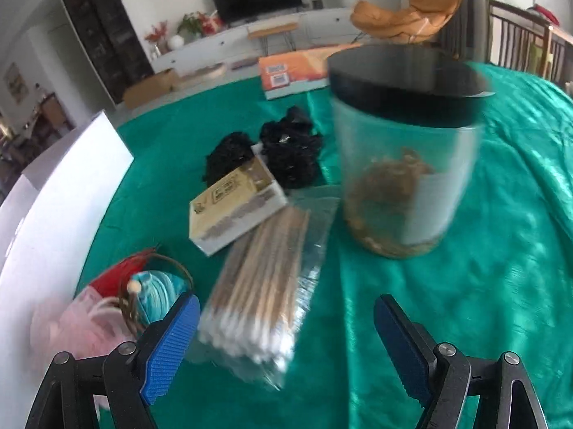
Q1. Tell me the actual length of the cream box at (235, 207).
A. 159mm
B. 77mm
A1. B

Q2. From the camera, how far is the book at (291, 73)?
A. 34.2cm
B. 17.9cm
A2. A

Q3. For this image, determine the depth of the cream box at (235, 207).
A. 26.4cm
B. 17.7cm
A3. B

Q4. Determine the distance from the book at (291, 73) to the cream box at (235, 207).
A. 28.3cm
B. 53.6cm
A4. A

